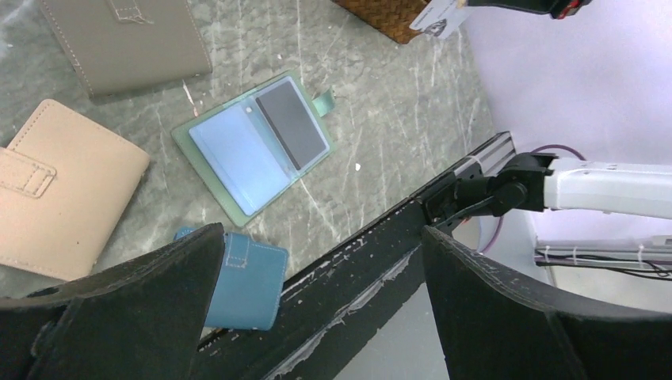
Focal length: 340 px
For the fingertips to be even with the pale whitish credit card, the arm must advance 270 millimetres.
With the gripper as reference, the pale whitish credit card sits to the right.
